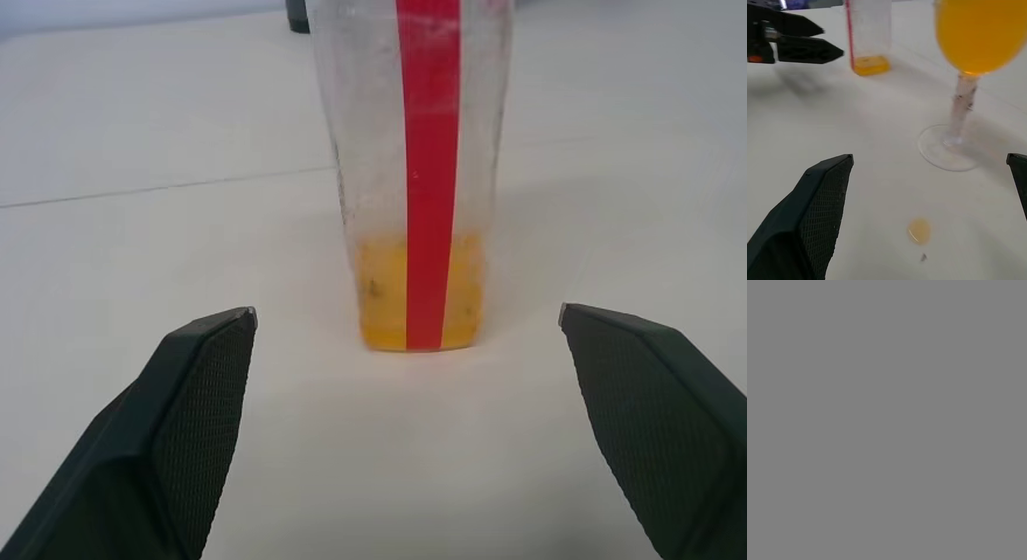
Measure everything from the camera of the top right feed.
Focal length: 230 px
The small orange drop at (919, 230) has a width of 1.7 cm.
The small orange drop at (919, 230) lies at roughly 17.5 cm from the camera.
